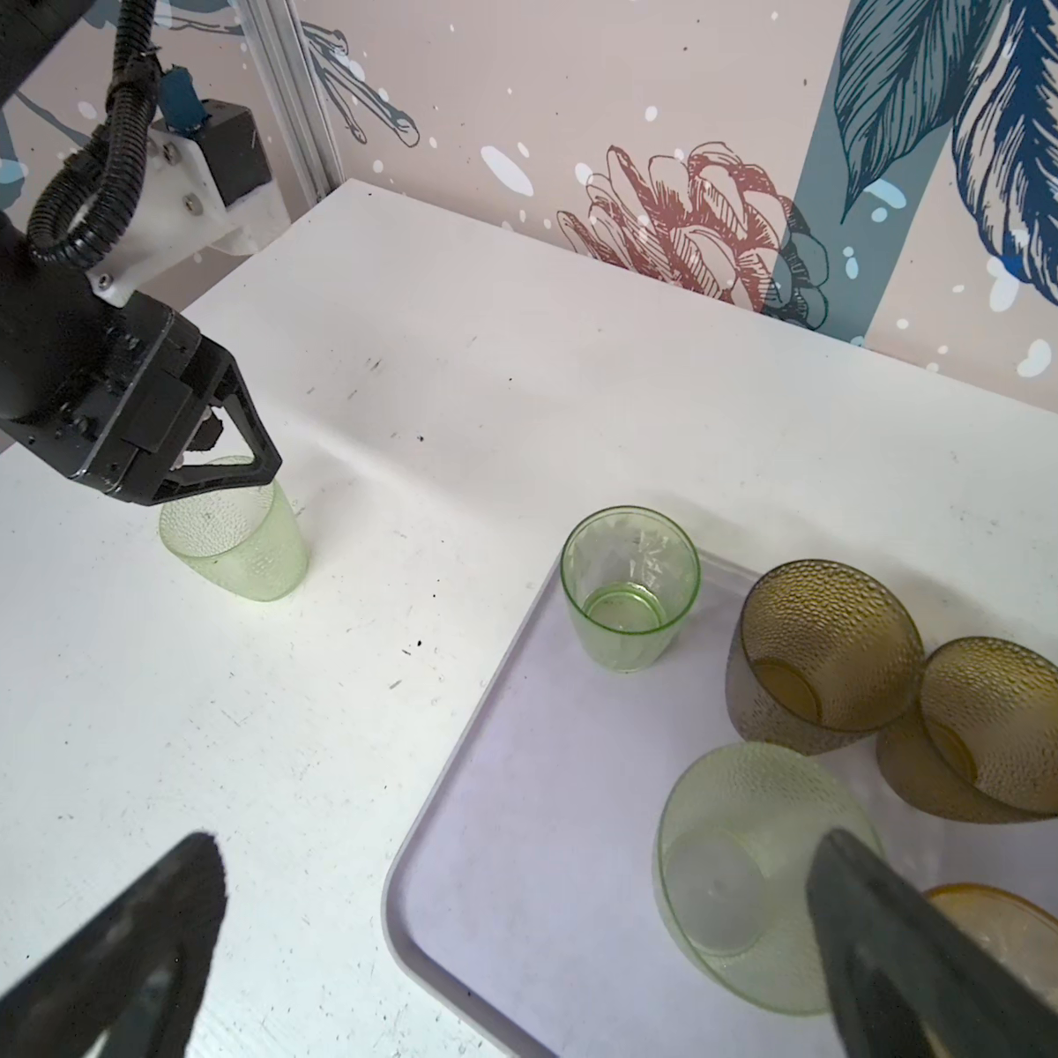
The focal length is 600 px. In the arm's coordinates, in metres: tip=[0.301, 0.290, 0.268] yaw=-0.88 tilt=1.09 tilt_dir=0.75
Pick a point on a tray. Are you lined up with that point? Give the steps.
Tray: pixel (524, 927)
Spot straight below the gripper: (568, 935)
Offset right in the picture ≈ -0.022 m
Offset up in the picture ≈ 0.003 m
Picture right, in the arm's axes = (cos(yaw), sin(yaw)) = (cos(-0.88), sin(-0.88)) = (0.637, -0.771)
Picture up, in the arm's axes = (-sin(yaw), cos(yaw)) = (0.771, 0.637)
Move = offset right · picture right + offset up · picture up = -0.022 · (0.637, -0.771) + 0.003 · (0.771, 0.637) = (-0.012, 0.019) m
New position = tip + move = (0.301, 0.290) + (-0.012, 0.019) = (0.289, 0.309) m
Distance to move = √((-0.012)² + 0.019²) = 0.022 m
Lined up (within 0.02 m)? 0.022 ≥ 0.02, so no
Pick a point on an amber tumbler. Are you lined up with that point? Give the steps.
Amber tumbler: pixel (994, 751)
Spot straight below the gripper: (568, 935)
Offset right in the picture ≈ 0.224 m
Offset up in the picture ≈ 0.070 m
Picture right, in the arm's axes = (cos(yaw), sin(yaw)) = (cos(-0.88), sin(-0.88)) = (0.637, -0.771)
Picture up, in the arm's axes = (-sin(yaw), cos(yaw)) = (0.771, 0.637)
Move = offset right · picture right + offset up · picture up = 0.224 · (0.637, -0.771) + 0.070 · (0.771, 0.637) = (0.197, -0.128) m
New position = tip + move = (0.301, 0.290) + (0.197, -0.128) = (0.498, 0.162) m
Distance to move = √(0.197² + (-0.128)²) = 0.235 m
Lined up (within 0.02 m)? 0.235 ≥ 0.02, so no
